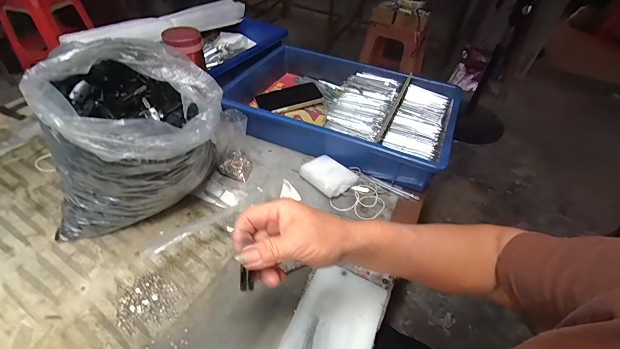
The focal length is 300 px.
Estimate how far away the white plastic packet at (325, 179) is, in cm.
52.4
